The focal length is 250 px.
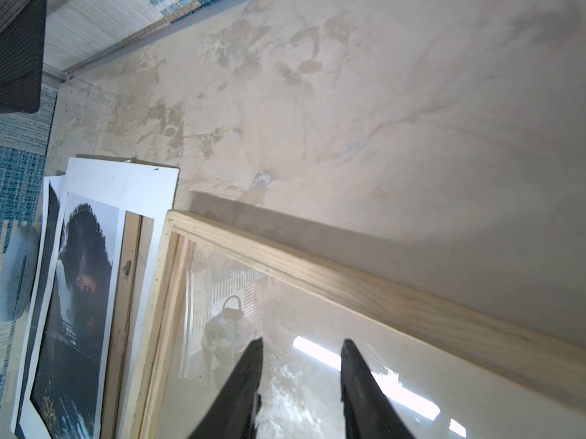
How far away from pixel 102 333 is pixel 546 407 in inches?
14.82

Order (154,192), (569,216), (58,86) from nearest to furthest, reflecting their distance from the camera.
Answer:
(569,216) → (154,192) → (58,86)

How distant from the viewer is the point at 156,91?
0.283m

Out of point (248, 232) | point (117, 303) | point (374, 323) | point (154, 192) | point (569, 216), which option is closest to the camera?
point (569, 216)

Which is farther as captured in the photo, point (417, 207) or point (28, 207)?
point (28, 207)

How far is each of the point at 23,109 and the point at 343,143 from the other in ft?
1.056

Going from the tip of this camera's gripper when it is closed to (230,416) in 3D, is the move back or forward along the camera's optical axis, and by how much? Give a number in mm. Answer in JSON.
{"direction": "back", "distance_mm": 33}

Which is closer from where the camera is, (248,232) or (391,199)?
(391,199)

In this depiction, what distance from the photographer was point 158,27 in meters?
0.307

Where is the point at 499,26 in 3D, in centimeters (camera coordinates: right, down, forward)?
(9.5, -8.3, 10.9)

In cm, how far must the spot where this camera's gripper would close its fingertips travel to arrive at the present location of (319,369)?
5.9

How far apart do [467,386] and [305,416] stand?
8.9 cm

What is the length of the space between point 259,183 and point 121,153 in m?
0.240

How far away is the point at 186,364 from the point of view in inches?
8.19

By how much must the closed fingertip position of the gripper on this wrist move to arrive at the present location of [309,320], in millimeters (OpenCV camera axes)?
(8, 7, 54)

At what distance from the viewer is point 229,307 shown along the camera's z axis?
0.186 metres

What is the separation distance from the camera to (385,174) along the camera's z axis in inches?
5.17

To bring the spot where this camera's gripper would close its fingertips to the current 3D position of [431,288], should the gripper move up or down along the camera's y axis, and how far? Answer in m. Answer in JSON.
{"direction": "up", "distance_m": 0.019}

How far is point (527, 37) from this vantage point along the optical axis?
0.338 ft

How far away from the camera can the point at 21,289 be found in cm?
45.3

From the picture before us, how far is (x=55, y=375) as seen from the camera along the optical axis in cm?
35.8

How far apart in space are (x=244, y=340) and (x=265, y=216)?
8.3 cm

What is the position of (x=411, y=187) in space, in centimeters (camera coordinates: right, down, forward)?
(6.1, -1.5, 12.3)

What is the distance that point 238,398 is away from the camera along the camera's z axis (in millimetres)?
67

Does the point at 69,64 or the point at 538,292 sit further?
the point at 69,64

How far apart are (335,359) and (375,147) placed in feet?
0.369

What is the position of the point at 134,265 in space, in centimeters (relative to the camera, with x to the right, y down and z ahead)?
(-16.8, 4.6, 26.8)
